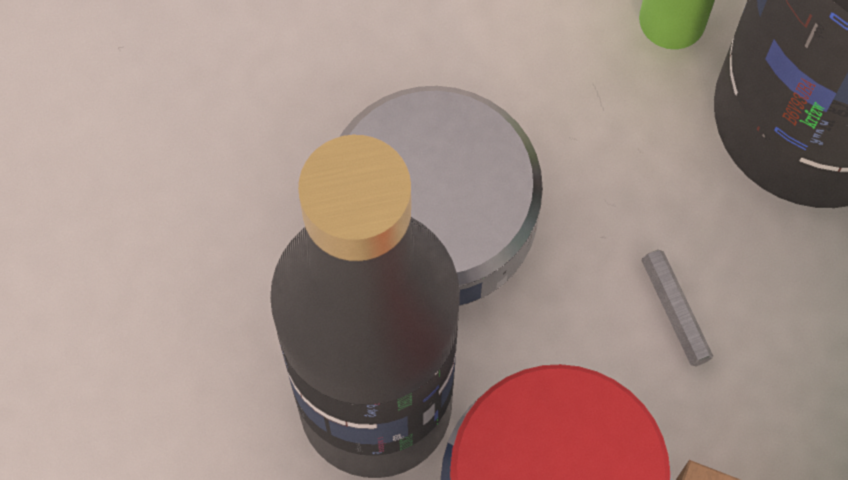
straight-line distance the bottle at column 366, row 313 to the point at column 24, row 142 ... 261 mm.
straight-line distance the point at column 747, row 152 to the point at column 408, row 443 ... 187 mm.
straight-line distance the point at column 774, row 13 to the point at column 642, row 432 ... 160 mm.
